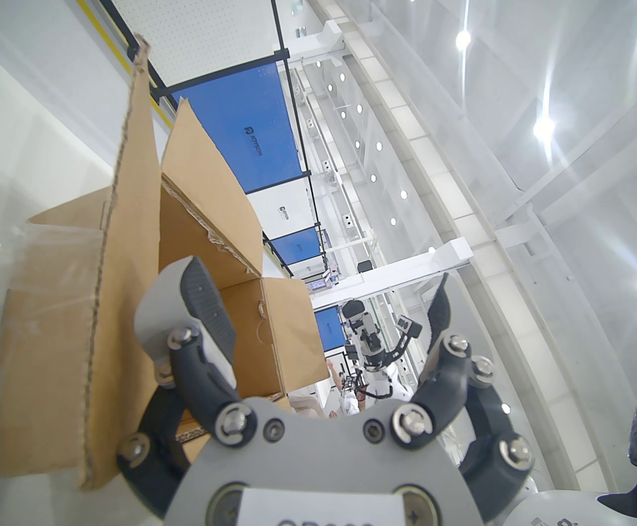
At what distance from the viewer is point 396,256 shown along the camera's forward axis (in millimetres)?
7132

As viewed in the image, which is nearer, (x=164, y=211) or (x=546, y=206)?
(x=164, y=211)

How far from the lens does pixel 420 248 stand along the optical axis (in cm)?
615.5

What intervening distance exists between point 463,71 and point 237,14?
473.3 centimetres

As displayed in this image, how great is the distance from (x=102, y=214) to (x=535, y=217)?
5.634 m

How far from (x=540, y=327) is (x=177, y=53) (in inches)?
249.00

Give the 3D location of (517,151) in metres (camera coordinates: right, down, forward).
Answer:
(3.404, -1.970, 4.006)

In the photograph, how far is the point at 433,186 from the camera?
513.7 cm

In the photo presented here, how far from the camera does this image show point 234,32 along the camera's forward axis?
63.88 inches

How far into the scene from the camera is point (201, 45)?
163.8 centimetres

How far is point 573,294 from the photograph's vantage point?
3814 mm

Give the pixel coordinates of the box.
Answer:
[60,349]

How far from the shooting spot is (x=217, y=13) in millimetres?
1494

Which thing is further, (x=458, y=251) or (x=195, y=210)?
(x=458, y=251)

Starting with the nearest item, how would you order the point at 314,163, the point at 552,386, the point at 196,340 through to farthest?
the point at 196,340 → the point at 552,386 → the point at 314,163

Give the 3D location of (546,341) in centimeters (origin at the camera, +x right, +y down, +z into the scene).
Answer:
(408.4, 146.0, 413.6)

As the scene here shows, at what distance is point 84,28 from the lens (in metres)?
1.154

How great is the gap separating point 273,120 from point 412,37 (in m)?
5.205
